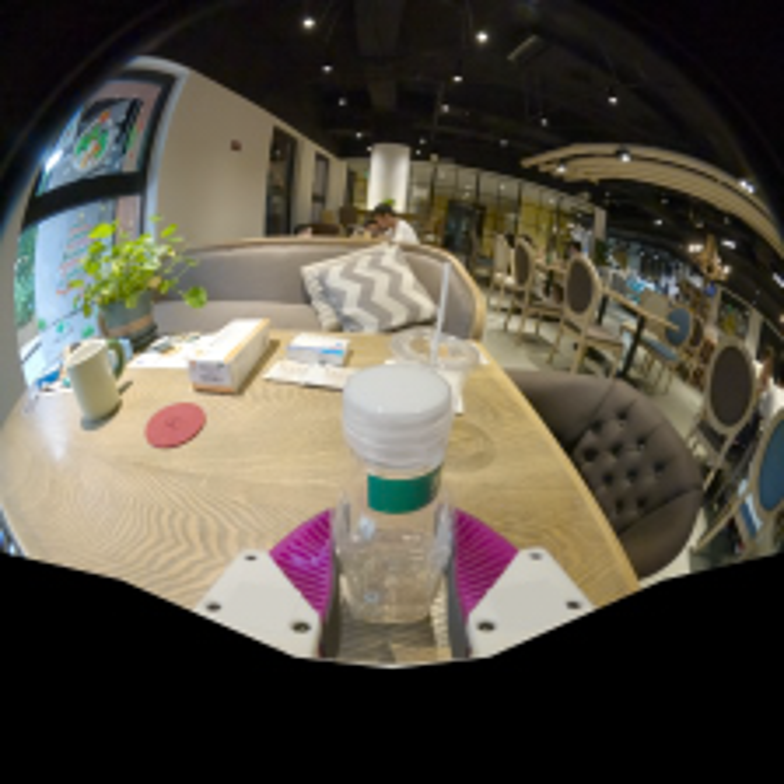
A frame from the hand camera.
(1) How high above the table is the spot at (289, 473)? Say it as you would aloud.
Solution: zero centimetres
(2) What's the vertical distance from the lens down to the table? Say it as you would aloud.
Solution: twenty-two centimetres
